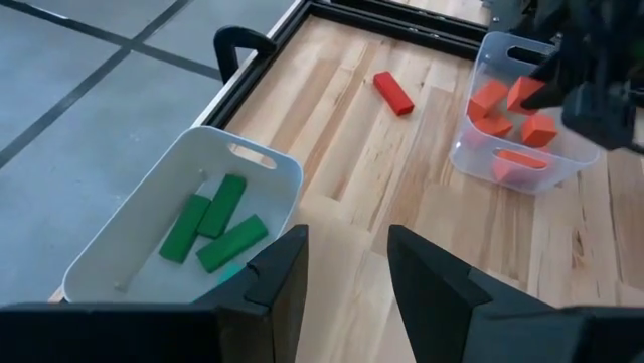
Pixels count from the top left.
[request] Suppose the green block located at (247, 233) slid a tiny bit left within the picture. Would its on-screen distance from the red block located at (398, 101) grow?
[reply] yes
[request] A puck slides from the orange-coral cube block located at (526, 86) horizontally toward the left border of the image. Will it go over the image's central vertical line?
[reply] yes
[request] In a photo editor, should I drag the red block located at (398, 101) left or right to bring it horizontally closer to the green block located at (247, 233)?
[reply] left
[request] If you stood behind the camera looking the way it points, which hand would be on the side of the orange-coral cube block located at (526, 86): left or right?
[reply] right
